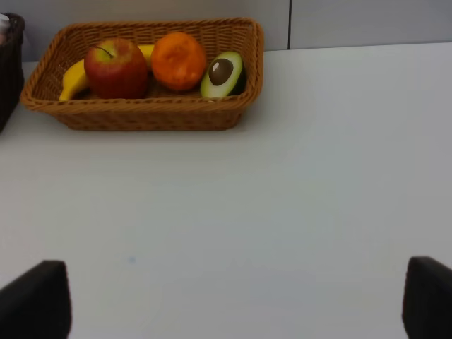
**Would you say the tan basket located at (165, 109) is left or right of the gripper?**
left

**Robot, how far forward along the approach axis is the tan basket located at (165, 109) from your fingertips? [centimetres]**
38.2 cm

